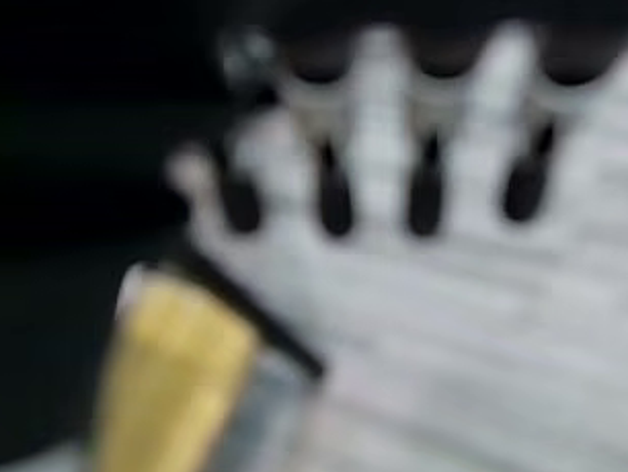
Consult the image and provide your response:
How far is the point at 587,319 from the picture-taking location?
0.68m

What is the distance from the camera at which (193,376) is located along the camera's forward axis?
69.4 cm

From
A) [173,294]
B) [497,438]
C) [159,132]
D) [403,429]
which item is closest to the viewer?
[159,132]

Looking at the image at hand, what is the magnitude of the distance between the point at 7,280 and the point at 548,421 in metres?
0.65

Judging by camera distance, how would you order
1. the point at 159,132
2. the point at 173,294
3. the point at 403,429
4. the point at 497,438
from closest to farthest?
the point at 159,132
the point at 497,438
the point at 403,429
the point at 173,294

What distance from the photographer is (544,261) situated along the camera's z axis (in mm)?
740

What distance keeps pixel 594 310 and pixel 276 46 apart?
665 millimetres

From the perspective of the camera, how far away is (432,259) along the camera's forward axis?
31.93 inches

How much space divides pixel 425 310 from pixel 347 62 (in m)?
0.69

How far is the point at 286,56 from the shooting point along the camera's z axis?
109 mm

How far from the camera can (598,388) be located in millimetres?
632

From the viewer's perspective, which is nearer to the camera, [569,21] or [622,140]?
[569,21]

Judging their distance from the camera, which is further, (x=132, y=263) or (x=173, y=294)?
(x=173, y=294)

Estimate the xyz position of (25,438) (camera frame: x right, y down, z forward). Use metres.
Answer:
(-0.041, 0.029, 0.096)

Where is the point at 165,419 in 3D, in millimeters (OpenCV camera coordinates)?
(-155, 193, 683)

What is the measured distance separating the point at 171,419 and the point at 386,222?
0.38m

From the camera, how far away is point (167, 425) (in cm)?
67.7

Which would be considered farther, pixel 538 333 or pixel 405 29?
pixel 538 333

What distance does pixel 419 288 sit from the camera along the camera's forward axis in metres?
0.80

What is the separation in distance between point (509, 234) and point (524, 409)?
0.738ft

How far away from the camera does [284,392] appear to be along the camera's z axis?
2.633ft

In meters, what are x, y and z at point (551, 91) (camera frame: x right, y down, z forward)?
(0.039, -0.024, 0.108)
